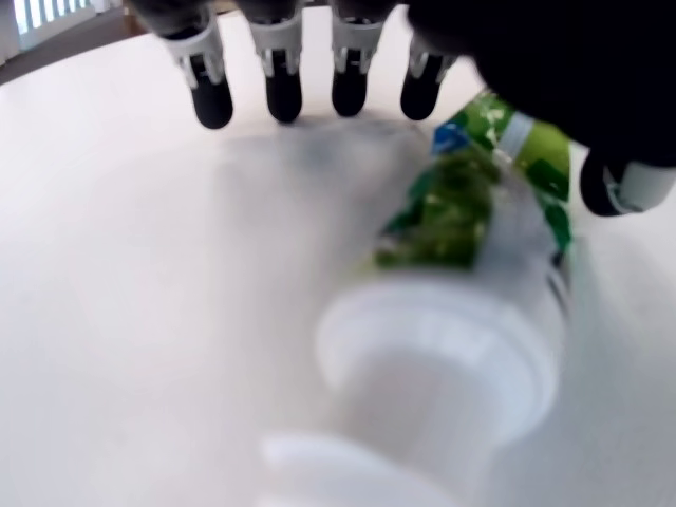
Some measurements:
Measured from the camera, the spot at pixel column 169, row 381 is 3.6 in away.
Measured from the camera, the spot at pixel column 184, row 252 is 4.7 in away.
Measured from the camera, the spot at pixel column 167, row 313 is 4.2 in away.
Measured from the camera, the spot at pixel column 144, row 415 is 3.4 in away.
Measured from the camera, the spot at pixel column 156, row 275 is 4.5 in away.
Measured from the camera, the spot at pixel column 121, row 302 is 4.2 in away.
